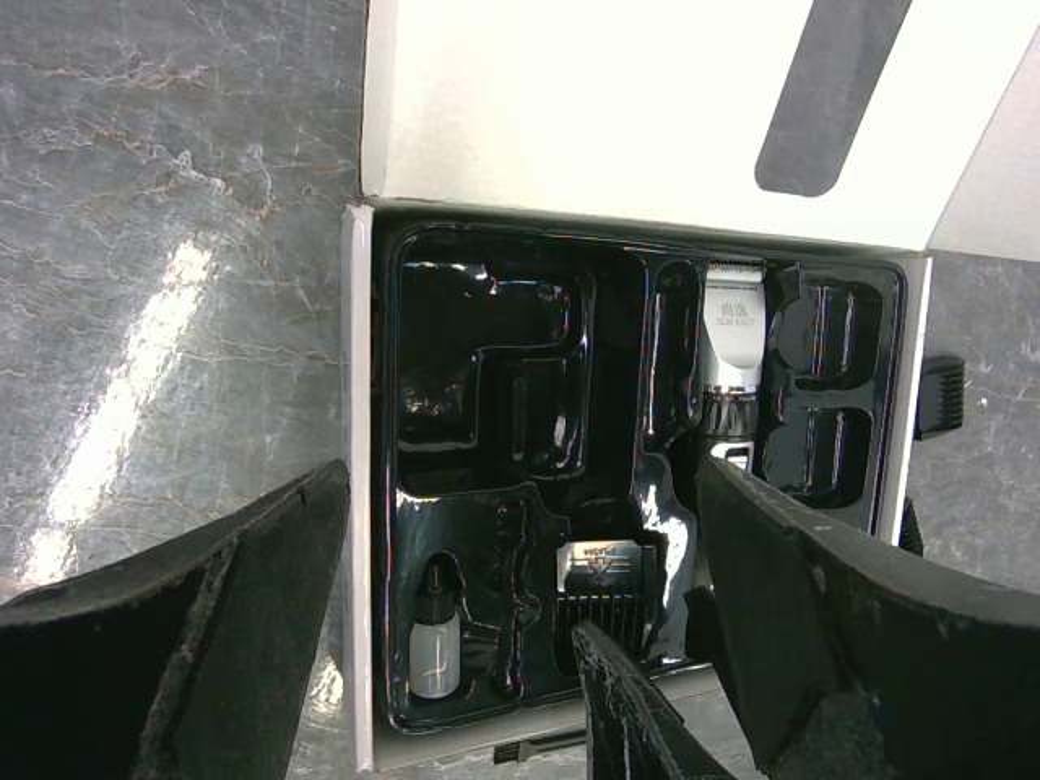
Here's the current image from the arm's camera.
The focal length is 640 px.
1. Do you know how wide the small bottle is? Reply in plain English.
The small bottle: about 0.7 inches.
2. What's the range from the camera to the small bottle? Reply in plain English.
Close to 9.7 inches.
